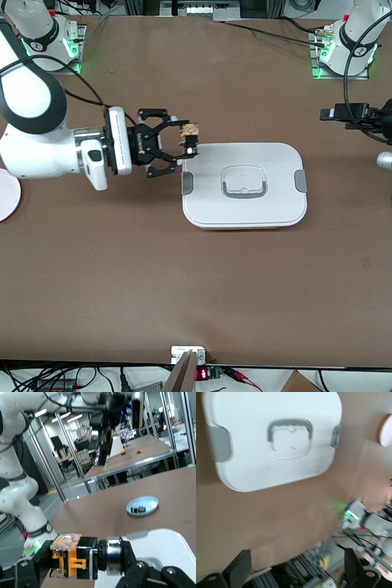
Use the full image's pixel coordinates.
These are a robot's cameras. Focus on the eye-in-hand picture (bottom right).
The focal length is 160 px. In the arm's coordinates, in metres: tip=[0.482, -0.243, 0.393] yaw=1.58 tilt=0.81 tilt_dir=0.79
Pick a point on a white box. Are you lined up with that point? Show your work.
White box: pixel (250, 461)
Spot straight below the gripper: (230, 466)
Error right in the image ≈ 0.042 m
Error up in the image ≈ -0.001 m
Image right, in the arm's axes = (cos(yaw), sin(yaw)) = (cos(1.58), sin(1.58)) = (-0.009, 1.000)
Image up, in the arm's axes = (-sin(yaw), cos(yaw)) = (-1.000, -0.009)
Move = error right × image right + error up × image up = 0.042 × (-0.009, 1.000) + (-0.001) × (-1.000, -0.009) = (0.001, 0.042) m
Target = tip + move = (0.482, -0.243) + (0.001, 0.042) = (0.483, -0.201) m
Distance to move = √(0.001² + 0.042²) = 0.042 m
Lined up (within 0.02 m)? 0.042 ≥ 0.02, so no
